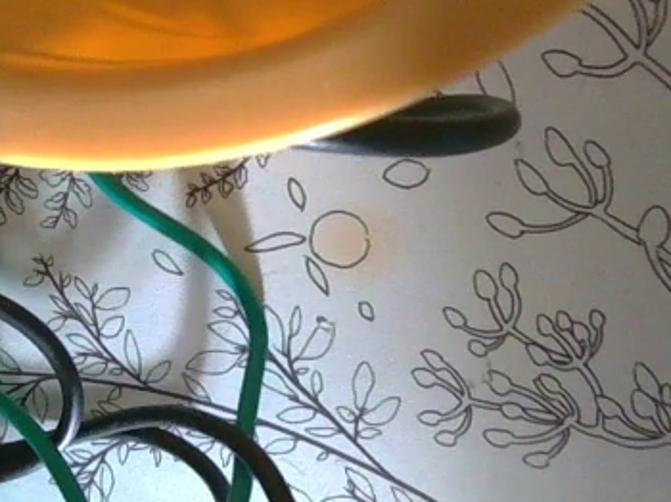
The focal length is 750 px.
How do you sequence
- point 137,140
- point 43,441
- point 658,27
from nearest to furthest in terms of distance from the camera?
1. point 137,140
2. point 658,27
3. point 43,441

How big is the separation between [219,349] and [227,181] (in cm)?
2.7

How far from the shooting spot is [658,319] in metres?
0.111

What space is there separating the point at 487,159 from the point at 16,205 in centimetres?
7.4

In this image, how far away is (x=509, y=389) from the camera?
0.116 m

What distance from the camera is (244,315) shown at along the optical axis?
118 mm

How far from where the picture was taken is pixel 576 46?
0.341ft

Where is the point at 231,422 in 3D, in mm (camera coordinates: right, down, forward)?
(-17, 28, 121)

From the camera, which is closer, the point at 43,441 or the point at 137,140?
the point at 137,140

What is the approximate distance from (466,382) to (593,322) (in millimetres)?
20

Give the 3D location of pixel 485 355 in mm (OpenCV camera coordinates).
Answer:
(22, 16, 115)

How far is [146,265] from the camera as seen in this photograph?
11.8cm

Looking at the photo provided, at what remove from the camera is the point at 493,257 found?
11.2 centimetres

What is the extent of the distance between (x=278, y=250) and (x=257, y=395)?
24mm

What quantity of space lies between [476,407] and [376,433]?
16mm

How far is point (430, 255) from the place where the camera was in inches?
4.43

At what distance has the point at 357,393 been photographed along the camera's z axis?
0.119 metres

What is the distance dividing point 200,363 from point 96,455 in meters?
0.027

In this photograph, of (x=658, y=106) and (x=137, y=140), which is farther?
(x=658, y=106)

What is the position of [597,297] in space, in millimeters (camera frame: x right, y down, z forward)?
(37, 7, 111)

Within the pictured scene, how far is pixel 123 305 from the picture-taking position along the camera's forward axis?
0.120 metres

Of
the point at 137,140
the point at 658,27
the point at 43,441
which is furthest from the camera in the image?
the point at 43,441

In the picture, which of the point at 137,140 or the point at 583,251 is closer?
the point at 137,140
